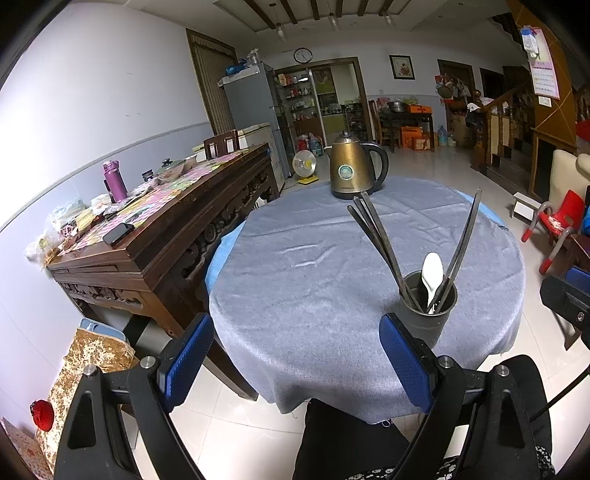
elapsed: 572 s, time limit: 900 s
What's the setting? It's a room in a home with white walls and a pale tiled floor.
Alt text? A wide-angle view of a home interior with a kettle and a cup of utensils on a cloth-covered round table.
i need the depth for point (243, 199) About 85.7 cm.
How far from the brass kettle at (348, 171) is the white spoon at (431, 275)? About 51.8 cm.
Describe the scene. A round table with a grey cloth holds a kettle and a dark cup of chopsticks and a white spoon. To the left is a carved wooden sideboard with a purple bottle and other items on it, and a staircase and doorways are visible further back. Two black gripper fingers with blue pads reach in from the bottom.
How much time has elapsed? 572 s
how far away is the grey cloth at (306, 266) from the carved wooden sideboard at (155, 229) About 33.8 cm.
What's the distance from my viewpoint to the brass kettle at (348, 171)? About 68.3 cm.
